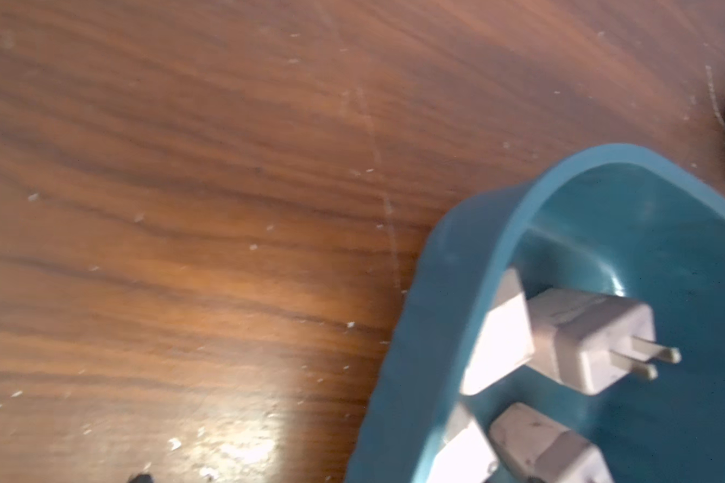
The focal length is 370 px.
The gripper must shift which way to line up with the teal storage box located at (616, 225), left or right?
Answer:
Right
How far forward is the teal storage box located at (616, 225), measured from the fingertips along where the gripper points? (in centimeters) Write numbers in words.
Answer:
Nine centimetres
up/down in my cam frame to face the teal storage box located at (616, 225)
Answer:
Up
